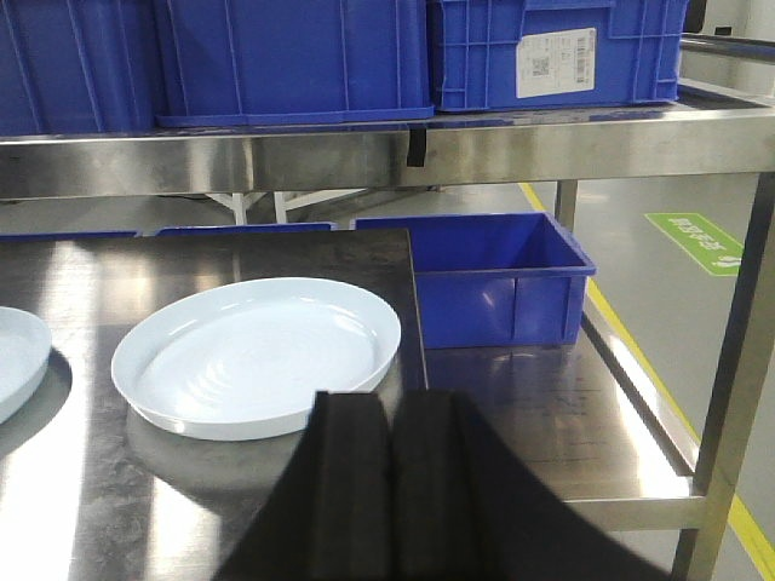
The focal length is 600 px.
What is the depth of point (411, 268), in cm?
53.4
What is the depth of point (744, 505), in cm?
118.9
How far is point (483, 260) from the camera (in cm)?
143.6
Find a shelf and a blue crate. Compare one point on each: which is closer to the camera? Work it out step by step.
Shelf: pixel (365, 145), depth ≈ 59.3 cm
Blue crate: pixel (557, 91), depth ≈ 76.4 cm
Depths: 59.3 < 76.4
Closer: shelf
